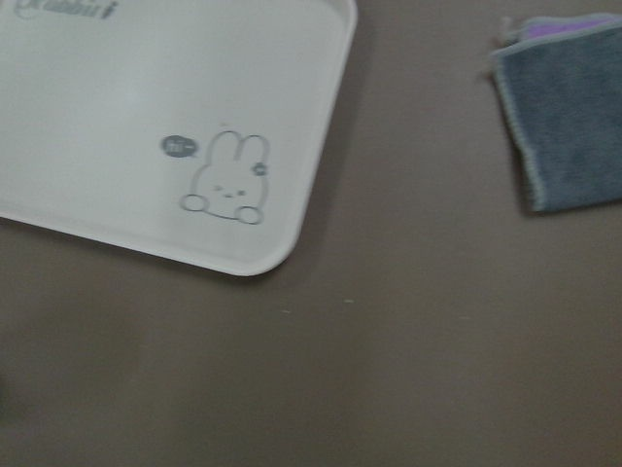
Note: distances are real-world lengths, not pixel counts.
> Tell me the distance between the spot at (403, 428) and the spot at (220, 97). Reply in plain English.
A string stretched from the spot at (403, 428) to the spot at (220, 97) would measure 25.9 centimetres.
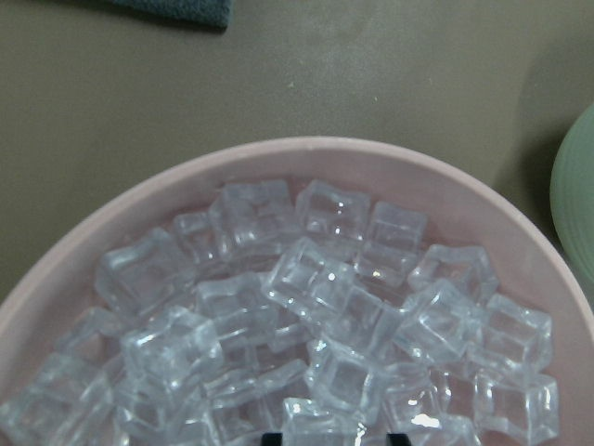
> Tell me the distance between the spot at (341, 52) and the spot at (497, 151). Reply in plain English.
A string stretched from the spot at (341, 52) to the spot at (497, 151) would measure 10.8 centimetres.
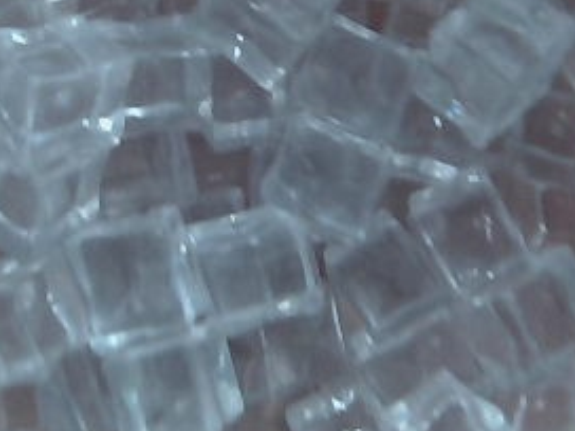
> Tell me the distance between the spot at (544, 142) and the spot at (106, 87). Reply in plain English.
A string stretched from the spot at (544, 142) to the spot at (106, 87) would measure 9.3 centimetres.
